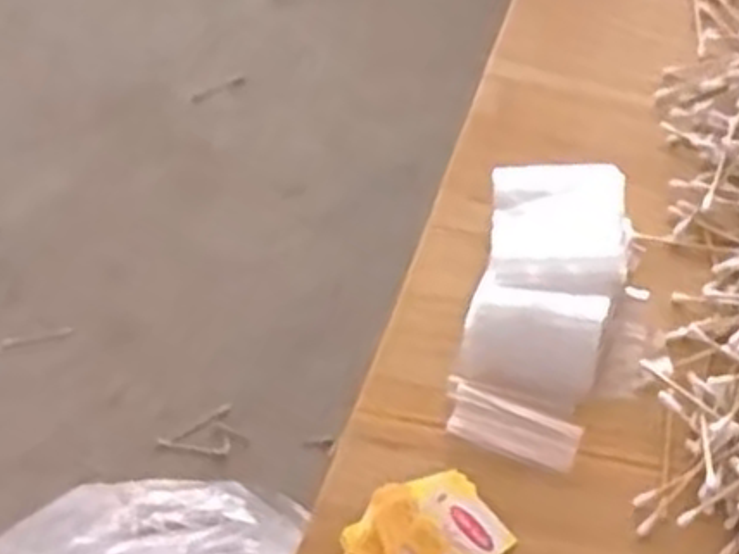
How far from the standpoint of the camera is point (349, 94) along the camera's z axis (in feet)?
4.25

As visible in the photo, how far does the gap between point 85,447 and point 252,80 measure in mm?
466

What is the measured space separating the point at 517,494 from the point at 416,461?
5.1cm

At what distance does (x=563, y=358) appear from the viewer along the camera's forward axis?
52.7 centimetres

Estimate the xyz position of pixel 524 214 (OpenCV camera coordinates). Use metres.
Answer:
(0.079, -0.031, 0.563)

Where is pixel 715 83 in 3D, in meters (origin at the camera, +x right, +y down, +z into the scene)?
(0.195, -0.109, 0.620)

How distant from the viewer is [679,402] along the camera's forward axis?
1.697 ft

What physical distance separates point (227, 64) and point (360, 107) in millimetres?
174

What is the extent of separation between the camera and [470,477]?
0.52m

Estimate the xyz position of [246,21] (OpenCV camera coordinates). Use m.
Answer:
(-0.134, -0.291, 1.378)

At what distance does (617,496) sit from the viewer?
0.50 metres

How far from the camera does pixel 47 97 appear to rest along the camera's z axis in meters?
1.41

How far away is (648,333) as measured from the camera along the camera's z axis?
0.55 metres

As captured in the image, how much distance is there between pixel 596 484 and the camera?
19.89 inches

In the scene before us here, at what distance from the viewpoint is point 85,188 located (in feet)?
4.28
